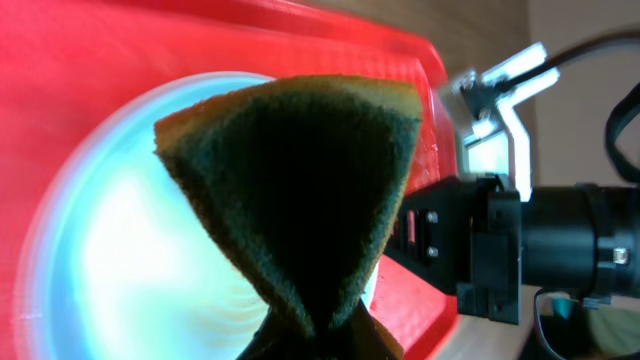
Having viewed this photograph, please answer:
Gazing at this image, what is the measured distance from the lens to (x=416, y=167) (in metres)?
0.318

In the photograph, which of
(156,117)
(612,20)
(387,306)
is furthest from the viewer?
(612,20)

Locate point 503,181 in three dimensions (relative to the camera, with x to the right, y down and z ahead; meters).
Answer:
(0.100, 0.000, 0.178)

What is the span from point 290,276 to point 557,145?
823 millimetres

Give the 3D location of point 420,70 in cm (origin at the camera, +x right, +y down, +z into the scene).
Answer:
(10.2, -11.4, 33.3)

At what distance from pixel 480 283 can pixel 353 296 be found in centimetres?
12.1

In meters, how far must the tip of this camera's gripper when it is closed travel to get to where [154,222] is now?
0.096

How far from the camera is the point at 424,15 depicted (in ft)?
1.162

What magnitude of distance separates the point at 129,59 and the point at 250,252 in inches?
5.05

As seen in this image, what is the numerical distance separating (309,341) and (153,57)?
0.146 m

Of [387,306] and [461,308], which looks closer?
[461,308]

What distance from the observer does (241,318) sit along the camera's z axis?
181 mm

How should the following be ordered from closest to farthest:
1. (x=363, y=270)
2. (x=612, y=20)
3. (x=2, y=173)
(x=363, y=270), (x=2, y=173), (x=612, y=20)

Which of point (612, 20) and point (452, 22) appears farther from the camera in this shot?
point (612, 20)

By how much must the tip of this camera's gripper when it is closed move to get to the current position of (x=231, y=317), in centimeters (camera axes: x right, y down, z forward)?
(-4.8, 4.1, 8.1)

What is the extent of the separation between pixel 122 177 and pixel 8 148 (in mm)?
38

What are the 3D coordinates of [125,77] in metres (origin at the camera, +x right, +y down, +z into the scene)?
(-0.087, -0.046, 0.143)

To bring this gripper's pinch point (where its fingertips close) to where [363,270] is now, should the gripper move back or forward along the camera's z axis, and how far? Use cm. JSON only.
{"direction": "back", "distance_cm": 2.7}

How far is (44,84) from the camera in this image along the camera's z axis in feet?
0.405

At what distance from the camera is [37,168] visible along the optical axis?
0.122 metres

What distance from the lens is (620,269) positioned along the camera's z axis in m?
0.152

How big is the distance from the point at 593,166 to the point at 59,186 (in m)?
0.861

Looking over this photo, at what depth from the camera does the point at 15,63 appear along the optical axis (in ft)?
0.387

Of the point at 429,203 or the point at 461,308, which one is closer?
the point at 461,308

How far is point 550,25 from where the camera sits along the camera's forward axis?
656mm

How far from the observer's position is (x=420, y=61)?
32.9 cm

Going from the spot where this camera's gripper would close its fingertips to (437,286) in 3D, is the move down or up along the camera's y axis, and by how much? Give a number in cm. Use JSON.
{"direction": "down", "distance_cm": 2.8}
